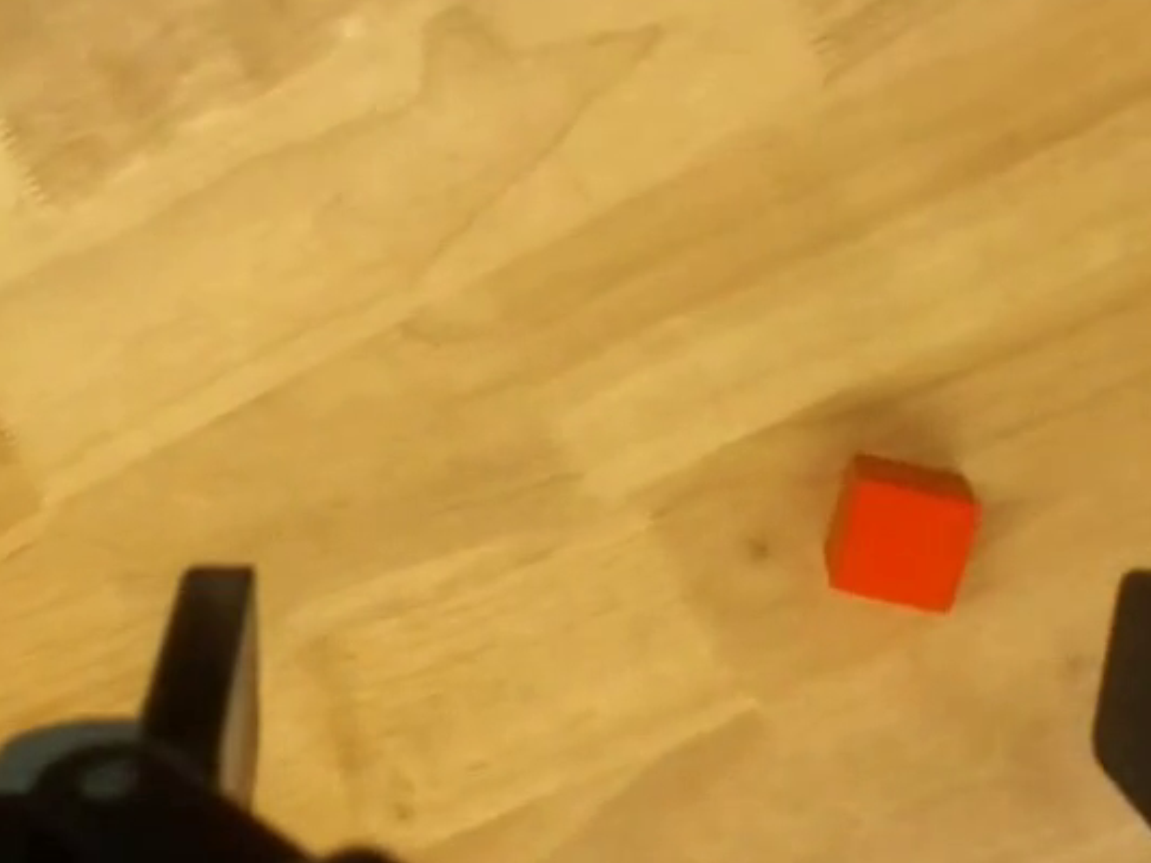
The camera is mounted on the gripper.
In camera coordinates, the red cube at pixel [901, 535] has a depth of 42.3 centimeters.
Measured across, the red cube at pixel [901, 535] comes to 3.7 centimeters.
